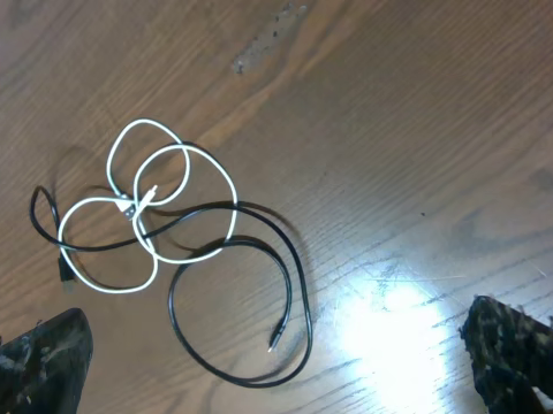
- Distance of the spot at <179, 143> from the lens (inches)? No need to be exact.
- ~14 in
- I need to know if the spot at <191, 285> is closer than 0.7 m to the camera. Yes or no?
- yes
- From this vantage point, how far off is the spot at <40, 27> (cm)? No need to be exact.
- ~38 cm
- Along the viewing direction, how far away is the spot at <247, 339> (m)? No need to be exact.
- ~0.39 m
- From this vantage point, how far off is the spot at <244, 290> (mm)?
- ~377 mm
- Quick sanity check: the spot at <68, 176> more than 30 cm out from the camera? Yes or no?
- yes
